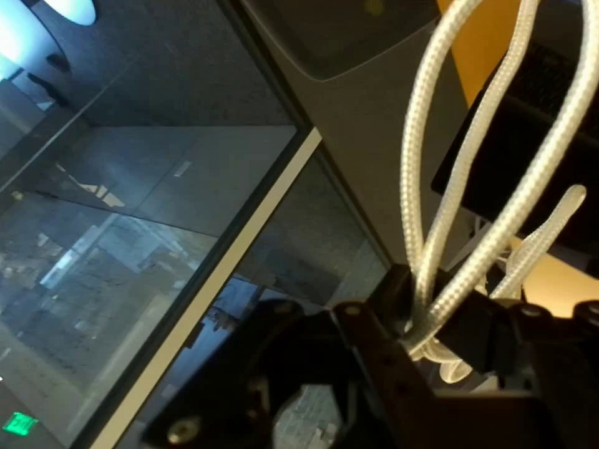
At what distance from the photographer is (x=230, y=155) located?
321.5 centimetres

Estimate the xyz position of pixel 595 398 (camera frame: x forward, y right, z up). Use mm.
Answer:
(81, 55, -32)

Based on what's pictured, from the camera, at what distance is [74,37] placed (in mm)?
3539

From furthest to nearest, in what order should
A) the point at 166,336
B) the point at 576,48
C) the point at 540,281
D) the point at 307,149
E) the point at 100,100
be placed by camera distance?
the point at 100,100 → the point at 307,149 → the point at 166,336 → the point at 540,281 → the point at 576,48

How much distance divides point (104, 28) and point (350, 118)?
187.2 cm

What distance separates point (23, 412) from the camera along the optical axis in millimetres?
2575

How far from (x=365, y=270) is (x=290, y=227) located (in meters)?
0.851

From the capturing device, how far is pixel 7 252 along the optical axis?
366.5cm

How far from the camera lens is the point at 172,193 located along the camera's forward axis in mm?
3256

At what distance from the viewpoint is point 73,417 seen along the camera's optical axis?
2381 mm

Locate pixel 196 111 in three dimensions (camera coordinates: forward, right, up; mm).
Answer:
(3501, -769, 845)

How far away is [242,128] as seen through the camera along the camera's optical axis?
3.367 m

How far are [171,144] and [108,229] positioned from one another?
829 mm

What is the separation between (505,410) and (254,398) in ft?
0.164

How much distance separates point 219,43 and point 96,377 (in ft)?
6.499

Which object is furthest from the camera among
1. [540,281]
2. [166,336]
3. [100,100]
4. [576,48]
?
[100,100]

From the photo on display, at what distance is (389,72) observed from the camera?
7.220 feet

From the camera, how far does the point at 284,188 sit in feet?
9.296

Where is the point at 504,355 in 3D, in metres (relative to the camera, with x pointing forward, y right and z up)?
(0.096, 0.044, -0.028)

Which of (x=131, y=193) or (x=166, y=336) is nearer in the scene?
(x=166, y=336)

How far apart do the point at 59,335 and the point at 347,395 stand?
315.1 cm

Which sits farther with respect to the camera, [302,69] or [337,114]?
[337,114]

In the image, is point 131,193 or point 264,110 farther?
point 131,193
